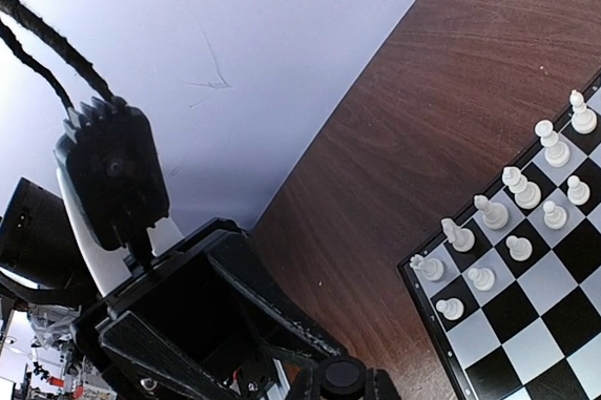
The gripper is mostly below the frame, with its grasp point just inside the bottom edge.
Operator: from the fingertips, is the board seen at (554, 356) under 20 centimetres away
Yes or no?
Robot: yes
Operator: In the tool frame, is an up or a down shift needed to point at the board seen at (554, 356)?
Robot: down
